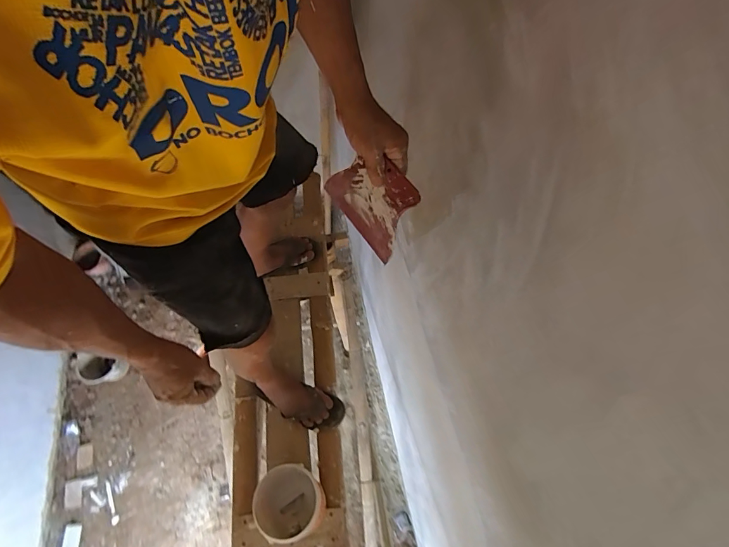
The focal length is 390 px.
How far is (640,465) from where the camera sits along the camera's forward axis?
42.6cm

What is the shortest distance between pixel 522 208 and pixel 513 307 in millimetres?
167

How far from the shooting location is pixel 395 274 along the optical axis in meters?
1.499

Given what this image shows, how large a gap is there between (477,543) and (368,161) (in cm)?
108.7

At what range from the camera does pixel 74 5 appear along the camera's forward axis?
175 mm

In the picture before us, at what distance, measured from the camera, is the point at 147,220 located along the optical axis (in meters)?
0.450

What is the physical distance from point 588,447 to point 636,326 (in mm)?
204

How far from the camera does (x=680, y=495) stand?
1.261 feet

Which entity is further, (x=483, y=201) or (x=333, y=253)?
(x=333, y=253)

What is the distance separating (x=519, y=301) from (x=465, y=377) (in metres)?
0.405

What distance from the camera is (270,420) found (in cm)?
110.1

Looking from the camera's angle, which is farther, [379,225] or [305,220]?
[305,220]

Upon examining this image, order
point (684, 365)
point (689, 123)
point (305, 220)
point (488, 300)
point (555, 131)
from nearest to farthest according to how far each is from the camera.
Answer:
point (689, 123), point (684, 365), point (555, 131), point (488, 300), point (305, 220)

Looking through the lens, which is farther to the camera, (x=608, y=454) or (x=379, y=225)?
(x=379, y=225)

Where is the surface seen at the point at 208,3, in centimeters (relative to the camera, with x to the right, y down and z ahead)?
(-9.5, -16.3, 22.7)

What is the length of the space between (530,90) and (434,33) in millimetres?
349

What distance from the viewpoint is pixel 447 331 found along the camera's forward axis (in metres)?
1.027

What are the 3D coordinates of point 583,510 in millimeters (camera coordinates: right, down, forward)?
(301, 328, 558)

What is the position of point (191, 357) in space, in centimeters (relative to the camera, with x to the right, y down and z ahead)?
(-24.6, 11.8, 53.7)

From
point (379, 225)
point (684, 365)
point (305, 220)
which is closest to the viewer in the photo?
point (684, 365)

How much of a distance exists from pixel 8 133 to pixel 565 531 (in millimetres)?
798

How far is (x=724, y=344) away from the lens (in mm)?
314

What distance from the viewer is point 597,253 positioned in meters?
0.432
